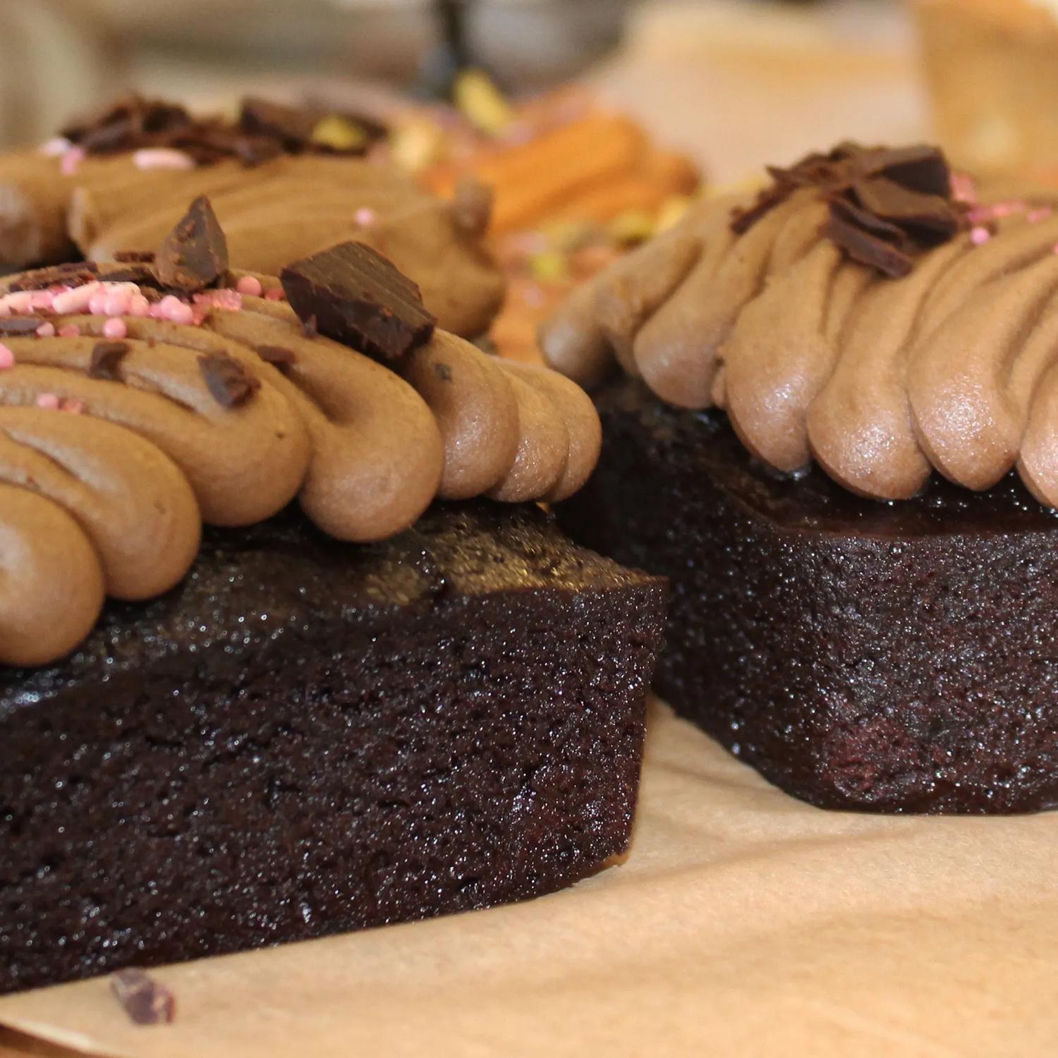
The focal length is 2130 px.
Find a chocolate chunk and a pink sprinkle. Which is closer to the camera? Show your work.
Chocolate chunk: at (360, 300), depth ~ 25.2 cm
Pink sprinkle: at (162, 159), depth ~ 33.1 cm
Comparison: 25.2 < 33.1
Closer: chocolate chunk
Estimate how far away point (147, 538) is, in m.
0.231
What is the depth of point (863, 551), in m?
0.270
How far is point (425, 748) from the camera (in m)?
0.254
